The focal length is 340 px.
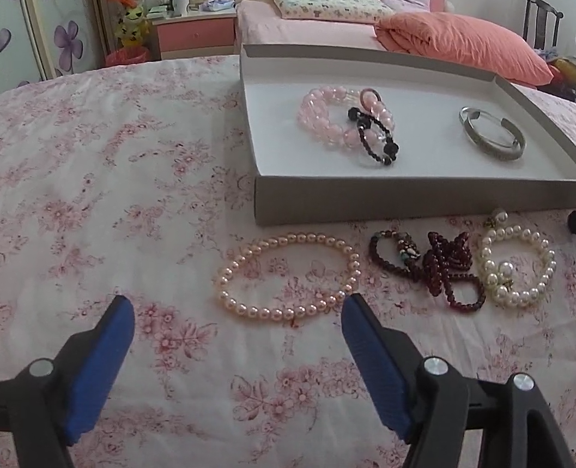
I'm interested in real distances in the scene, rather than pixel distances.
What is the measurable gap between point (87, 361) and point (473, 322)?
17.1 cm

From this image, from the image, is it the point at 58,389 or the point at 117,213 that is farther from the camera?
the point at 117,213

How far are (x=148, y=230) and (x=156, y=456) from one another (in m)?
0.119

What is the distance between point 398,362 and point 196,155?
19.0cm

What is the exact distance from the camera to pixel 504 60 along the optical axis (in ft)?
3.186

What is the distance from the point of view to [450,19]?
1024 mm

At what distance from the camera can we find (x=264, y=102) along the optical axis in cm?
27.0

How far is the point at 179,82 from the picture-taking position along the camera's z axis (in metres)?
0.298

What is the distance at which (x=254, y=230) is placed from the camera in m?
0.181

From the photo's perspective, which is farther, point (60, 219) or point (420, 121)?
point (420, 121)

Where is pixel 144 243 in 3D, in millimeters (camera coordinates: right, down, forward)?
(-77, 5, 168)

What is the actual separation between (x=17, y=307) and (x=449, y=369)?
19.1cm

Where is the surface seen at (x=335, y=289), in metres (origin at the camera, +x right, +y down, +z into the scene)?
(0.024, 0.027, 0.162)

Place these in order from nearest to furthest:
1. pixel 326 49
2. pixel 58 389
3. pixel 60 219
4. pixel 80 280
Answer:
pixel 58 389 → pixel 80 280 → pixel 60 219 → pixel 326 49

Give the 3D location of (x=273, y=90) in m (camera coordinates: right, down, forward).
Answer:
(-0.011, -0.131, 0.286)

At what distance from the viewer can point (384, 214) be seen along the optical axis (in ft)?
0.614

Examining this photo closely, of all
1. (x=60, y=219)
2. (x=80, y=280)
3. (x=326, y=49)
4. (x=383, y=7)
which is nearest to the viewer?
(x=80, y=280)

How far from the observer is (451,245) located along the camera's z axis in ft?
0.561

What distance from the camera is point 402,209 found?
186mm

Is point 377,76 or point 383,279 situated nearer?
point 383,279

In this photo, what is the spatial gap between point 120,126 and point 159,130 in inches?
1.53

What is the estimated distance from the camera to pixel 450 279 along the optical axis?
16.8 centimetres

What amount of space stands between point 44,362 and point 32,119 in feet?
1.008
